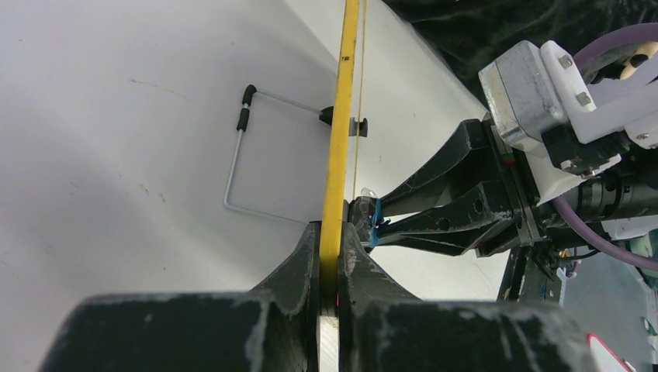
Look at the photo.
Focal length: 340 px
farther from viewpoint point (145, 194) vs point (602, 337): Point (602, 337)
depth to point (558, 297): 25.4 in
relative depth point (321, 198) wrt point (146, 132): 3.5 in
estimated depth of point (287, 329): 1.8 in
point (392, 41) distance from lens: 24.1 in
point-to-point distance point (146, 132)–point (392, 41): 18.3 in
